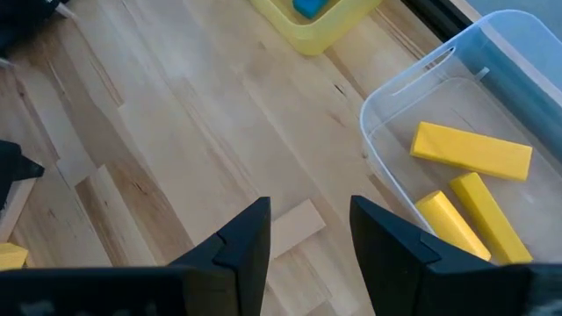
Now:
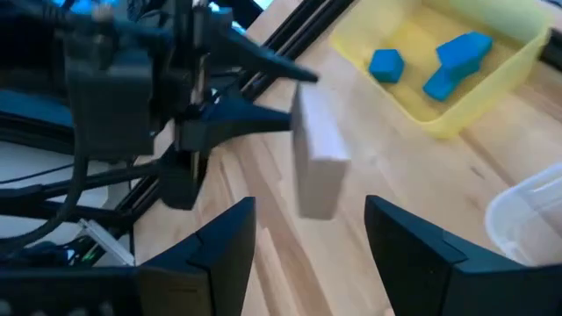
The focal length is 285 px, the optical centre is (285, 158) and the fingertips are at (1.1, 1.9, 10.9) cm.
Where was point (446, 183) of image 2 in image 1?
[312, 100]
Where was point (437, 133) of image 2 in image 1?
[306, 47]
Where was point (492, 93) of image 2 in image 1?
[355, 7]
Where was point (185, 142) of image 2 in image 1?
out of view
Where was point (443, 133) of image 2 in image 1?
[313, 46]
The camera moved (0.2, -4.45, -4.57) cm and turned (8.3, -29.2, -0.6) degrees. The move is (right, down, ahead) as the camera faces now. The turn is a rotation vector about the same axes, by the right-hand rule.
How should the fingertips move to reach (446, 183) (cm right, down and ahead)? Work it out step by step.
Match in image 1: (312, 100)
Lens distortion: small
Without the rotation = (312, 100) rotated by (-8.3, 29.2, 0.6) degrees = (480, 137)
Shift in y = 137 − 183 = -46 px
Pixels from centre = 137 − 158 = -21 px
Depth = (focal length × move down − pixels from centre × move ahead) / shift = (285 × (-4.45) − (-21) × (-4.57)) / (-46) = (-1268.25 − 95.97) / (-46) = -1364.22 / (-46) = 29.7 cm
Right of the camera ≈ 16.9 cm
Down from the camera ≈ 2.6 cm
Offset = (right, down, depth) − fingertips = (16.9, 2.6, 29.7) − (1.1, 1.9, 10.9) = (15.8, 0.7, 18.8) cm
If I closed now, would that point be between the fingertips? no
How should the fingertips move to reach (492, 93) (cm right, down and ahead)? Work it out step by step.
Match in image 1: (355, 7)
Lens distortion: small
Without the rotation = (355, 7) rotated by (-8.3, 29.2, 0.6) degrees = (538, 22)
Shift in y = 22 − 93 = -71 px
Pixels from centre = 22 − 158 = -136 px
Depth = (focal length × move down − pixels from centre × move ahead) / shift = (285 × (-4.45) − (-136) × (-4.57)) / (-71) = (-1268.25 − 621.52) / (-71) = -1889.77 / (-71) = 26.6 cm
Right of the camera ≈ 19.5 cm
Down from the camera ≈ -6.2 cm
Offset = (right, down, depth) − fingertips = (19.5, -6.2, 26.6) − (1.1, 1.9, 10.9) = (18.4, -8.1, 15.7) cm
If I closed now, would that point be between the fingertips? no
